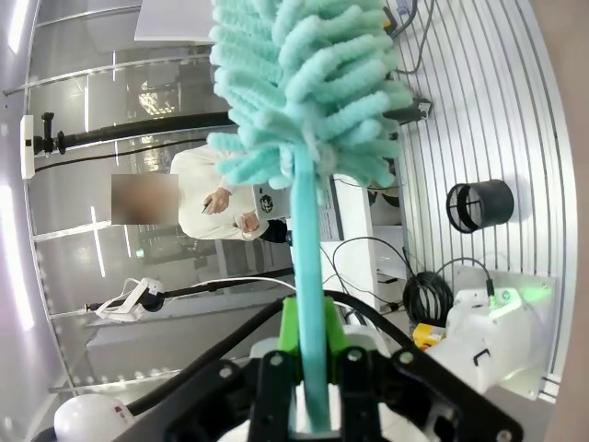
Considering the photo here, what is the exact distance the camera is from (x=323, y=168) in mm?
130

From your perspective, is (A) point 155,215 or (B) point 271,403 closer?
(B) point 271,403

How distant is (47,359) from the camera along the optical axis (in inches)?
75.41

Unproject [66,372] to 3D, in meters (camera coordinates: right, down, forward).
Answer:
(-1.774, 1.128, 1.968)

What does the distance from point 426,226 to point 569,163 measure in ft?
1.215

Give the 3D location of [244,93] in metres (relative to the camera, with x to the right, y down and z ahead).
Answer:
(-0.021, -0.056, 0.130)

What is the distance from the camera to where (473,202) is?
0.487 m

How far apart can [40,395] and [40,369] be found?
0.734 feet

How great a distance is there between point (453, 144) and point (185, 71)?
2.385 metres

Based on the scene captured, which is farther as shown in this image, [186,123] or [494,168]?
[494,168]

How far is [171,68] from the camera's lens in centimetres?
230.8

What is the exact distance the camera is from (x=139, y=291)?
3.428 feet

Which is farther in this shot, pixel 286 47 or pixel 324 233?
pixel 324 233

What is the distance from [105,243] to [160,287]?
1316 millimetres

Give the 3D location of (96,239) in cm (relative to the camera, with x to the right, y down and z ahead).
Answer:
(-140.8, 8.7, 206.0)

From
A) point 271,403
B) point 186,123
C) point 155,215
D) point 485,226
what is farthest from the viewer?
point 155,215

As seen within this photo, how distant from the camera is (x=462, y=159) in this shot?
575 millimetres

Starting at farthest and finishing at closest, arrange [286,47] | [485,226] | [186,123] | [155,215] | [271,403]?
1. [155,215]
2. [485,226]
3. [186,123]
4. [286,47]
5. [271,403]

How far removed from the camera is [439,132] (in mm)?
616

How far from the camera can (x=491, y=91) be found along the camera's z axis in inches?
18.54

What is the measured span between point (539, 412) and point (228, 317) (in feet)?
7.380

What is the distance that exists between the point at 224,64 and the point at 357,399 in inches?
5.49

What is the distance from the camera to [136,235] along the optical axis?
2173 millimetres
